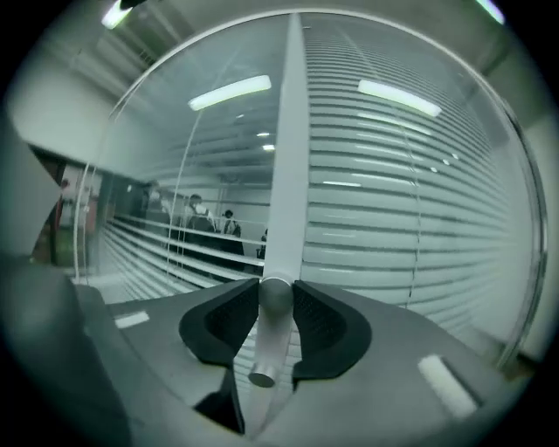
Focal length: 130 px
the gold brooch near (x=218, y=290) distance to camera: No gold brooch visible
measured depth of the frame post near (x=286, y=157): 11.7 cm
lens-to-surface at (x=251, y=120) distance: 16.7 cm
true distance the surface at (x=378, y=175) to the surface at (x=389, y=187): 1.9 cm
